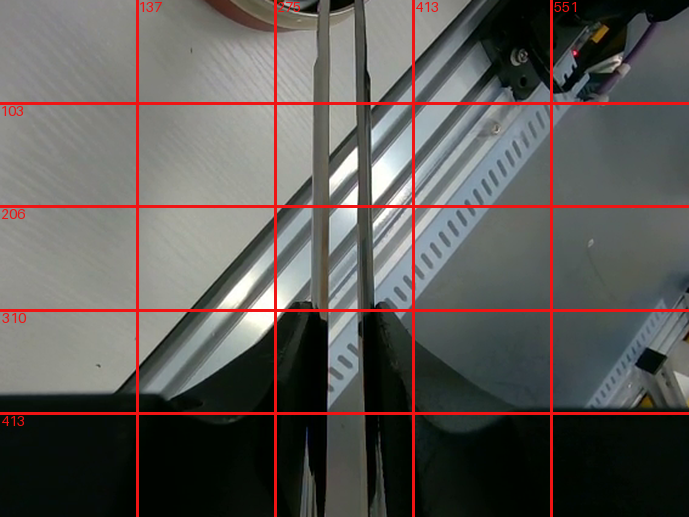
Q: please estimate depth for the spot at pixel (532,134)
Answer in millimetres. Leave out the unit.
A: 394
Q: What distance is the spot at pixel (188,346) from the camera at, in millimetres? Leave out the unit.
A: 287
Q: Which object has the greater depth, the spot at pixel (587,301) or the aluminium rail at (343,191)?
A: spot at pixel (587,301)
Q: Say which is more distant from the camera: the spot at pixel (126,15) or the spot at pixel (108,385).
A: spot at pixel (108,385)
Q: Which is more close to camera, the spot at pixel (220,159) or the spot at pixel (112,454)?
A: spot at pixel (112,454)
